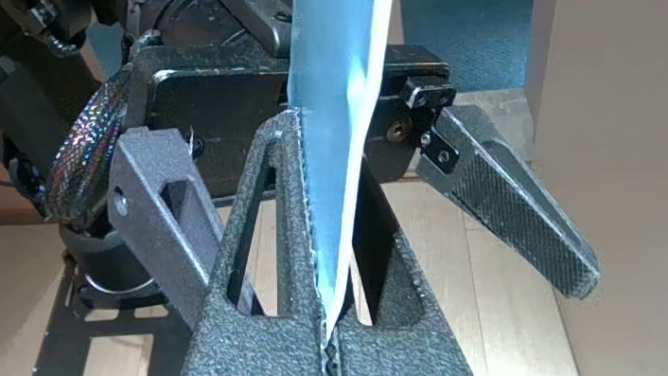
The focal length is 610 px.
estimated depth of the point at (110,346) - 50.8 cm
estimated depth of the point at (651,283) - 69.3 cm
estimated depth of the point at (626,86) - 69.5 cm
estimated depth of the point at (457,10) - 163.3 cm
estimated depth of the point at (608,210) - 79.4 cm
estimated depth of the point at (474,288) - 112.0 cm
